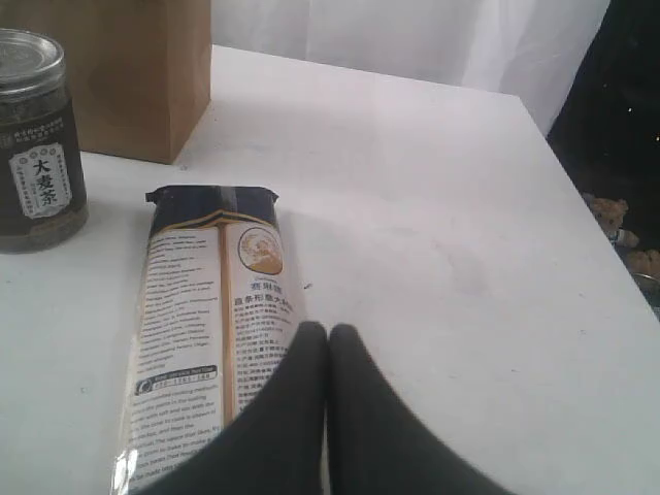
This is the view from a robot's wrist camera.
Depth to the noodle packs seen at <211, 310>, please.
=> roughly 0.290 metres
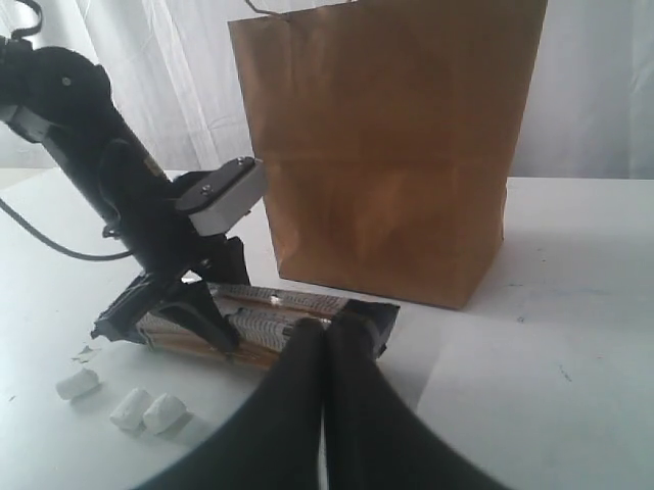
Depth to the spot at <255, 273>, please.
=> roughly 0.612 metres
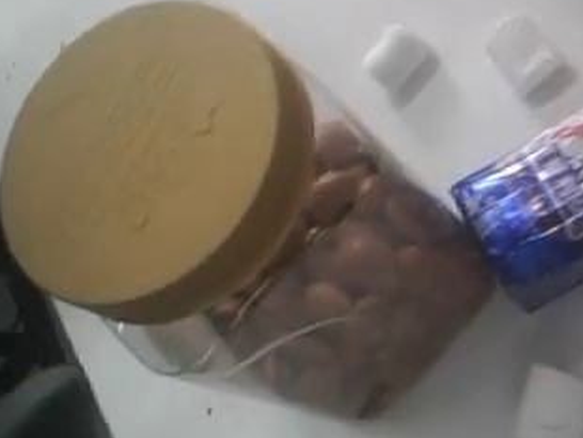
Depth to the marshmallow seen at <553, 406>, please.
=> roughly 0.323 metres
